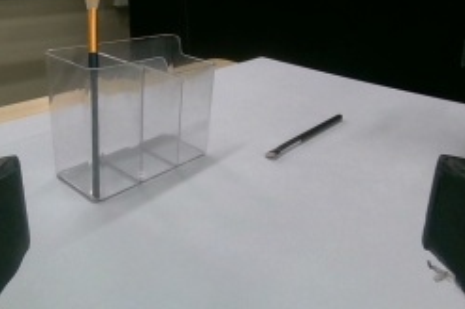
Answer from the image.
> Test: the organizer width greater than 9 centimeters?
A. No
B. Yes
B. Yes
